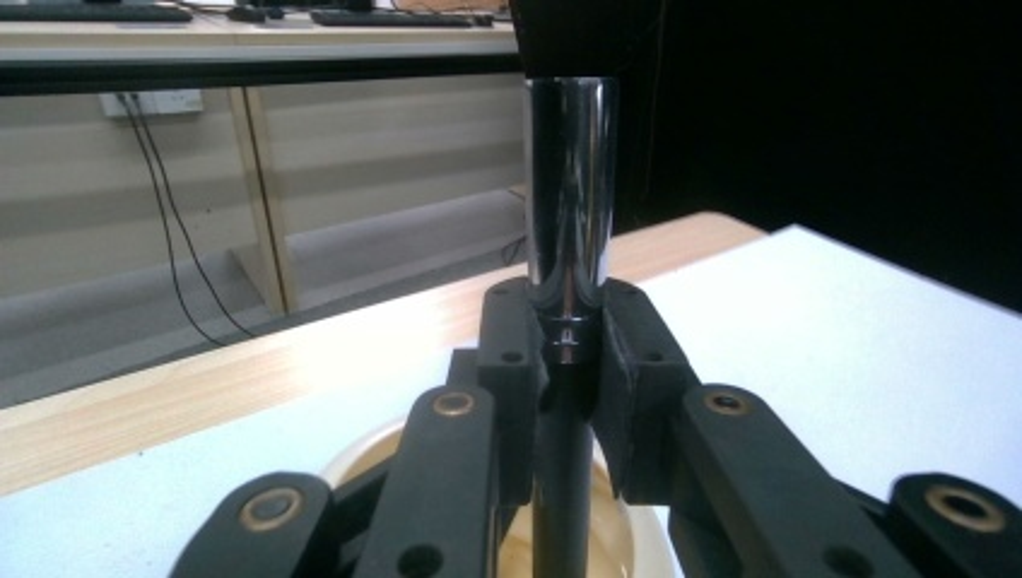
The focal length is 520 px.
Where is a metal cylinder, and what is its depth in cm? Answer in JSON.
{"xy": [572, 102], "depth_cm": 7.9}
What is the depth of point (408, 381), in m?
0.31
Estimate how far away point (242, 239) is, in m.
1.30
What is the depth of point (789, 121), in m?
1.00
